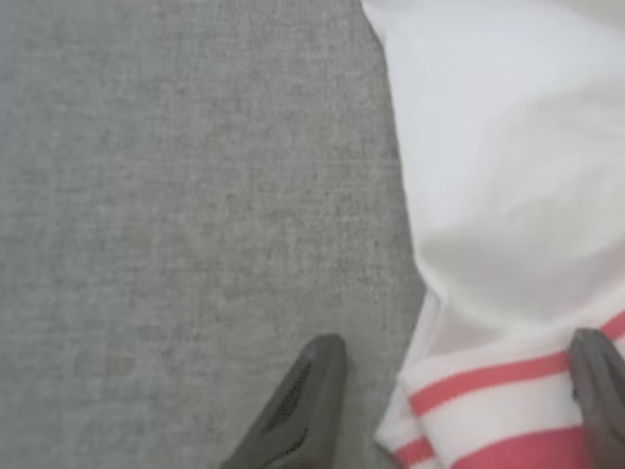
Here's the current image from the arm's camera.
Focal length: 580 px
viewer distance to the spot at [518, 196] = 9.9 cm
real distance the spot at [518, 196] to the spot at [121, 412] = 7.5 cm
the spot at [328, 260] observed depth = 11.0 cm
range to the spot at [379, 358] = 10.0 cm
